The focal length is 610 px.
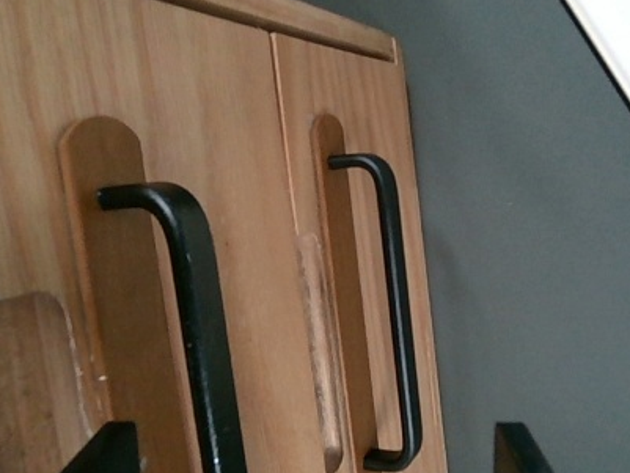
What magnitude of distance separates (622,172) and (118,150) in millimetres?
303

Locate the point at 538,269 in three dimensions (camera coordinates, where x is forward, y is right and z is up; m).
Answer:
(0.398, 0.150, -0.022)

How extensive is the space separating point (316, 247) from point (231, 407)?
0.130 metres

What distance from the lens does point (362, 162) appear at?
0.307 metres

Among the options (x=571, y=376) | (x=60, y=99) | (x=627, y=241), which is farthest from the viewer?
(x=571, y=376)

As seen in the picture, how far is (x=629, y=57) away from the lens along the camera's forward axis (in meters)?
0.345

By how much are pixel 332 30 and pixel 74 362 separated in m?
0.231

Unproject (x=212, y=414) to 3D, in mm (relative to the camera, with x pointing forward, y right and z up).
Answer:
(177, -29, -51)

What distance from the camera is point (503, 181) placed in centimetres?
40.0

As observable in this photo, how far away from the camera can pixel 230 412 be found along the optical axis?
0.600ft

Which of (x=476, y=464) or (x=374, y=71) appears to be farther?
(x=476, y=464)

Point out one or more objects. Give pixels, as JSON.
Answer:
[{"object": "thin black wire handle", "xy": [201, 370]}]

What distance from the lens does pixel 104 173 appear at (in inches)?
7.34

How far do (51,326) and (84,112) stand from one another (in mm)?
63

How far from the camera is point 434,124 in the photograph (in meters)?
0.418

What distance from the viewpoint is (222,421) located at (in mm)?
180

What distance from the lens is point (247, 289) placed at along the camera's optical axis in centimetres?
25.1

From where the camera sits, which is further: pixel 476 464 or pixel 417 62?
pixel 476 464
